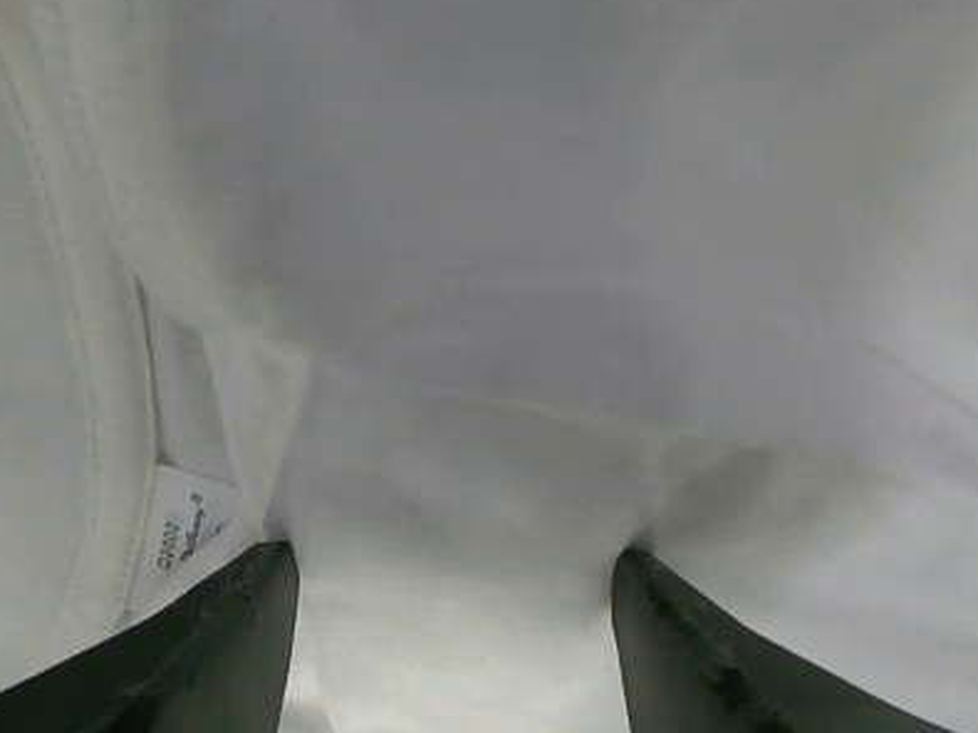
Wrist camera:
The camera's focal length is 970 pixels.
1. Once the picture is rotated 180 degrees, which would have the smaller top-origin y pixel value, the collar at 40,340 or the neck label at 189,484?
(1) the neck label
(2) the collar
1
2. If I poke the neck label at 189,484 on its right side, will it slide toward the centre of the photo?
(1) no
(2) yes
1
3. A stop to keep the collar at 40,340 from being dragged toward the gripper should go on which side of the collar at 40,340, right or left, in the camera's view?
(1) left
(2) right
2
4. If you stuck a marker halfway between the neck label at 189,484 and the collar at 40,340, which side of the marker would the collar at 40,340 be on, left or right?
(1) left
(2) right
1
